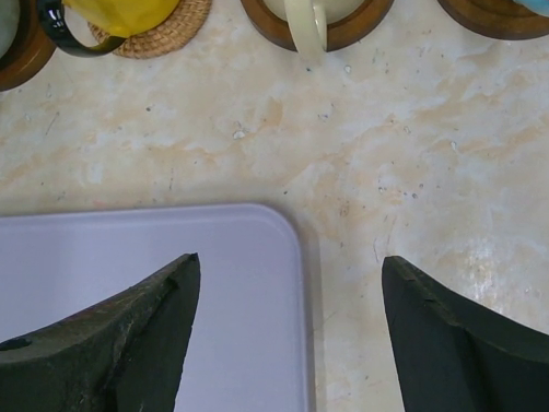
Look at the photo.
How far does the spot at (9, 94) lie from the point of view of this shot in cm?
I'd say 33.7 centimetres.
Give me the depth of the lavender tray near (117, 271). [cm]
29.7 centimetres or so.
From this vantage point, how far off is the counter near (499, 161) in cm?
The counter near (499, 161) sits about 25.0 centimetres away.
